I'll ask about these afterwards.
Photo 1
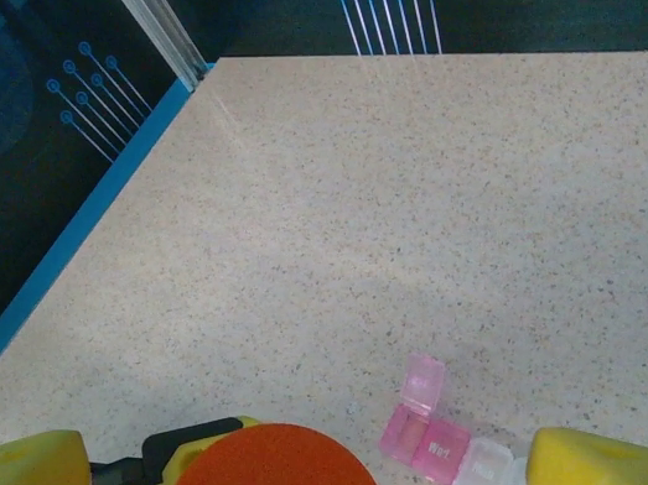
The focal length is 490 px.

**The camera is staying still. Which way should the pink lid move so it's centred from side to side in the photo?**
left

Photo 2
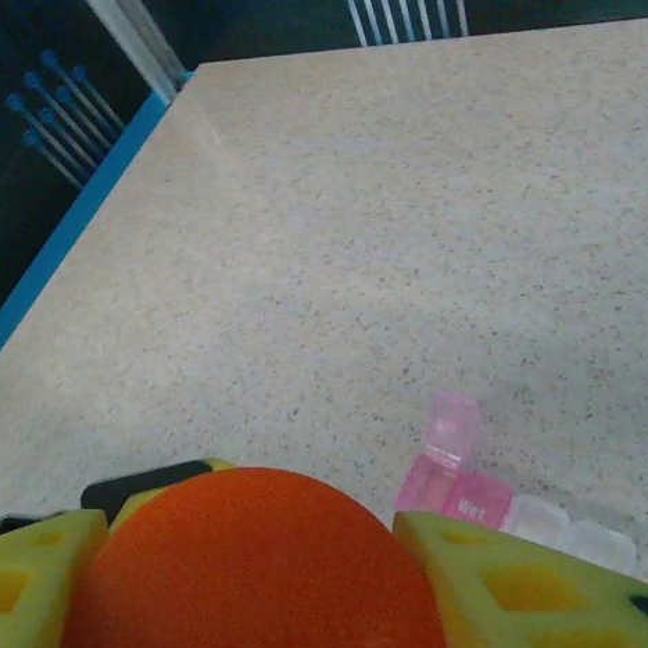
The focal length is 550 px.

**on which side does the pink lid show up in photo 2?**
right

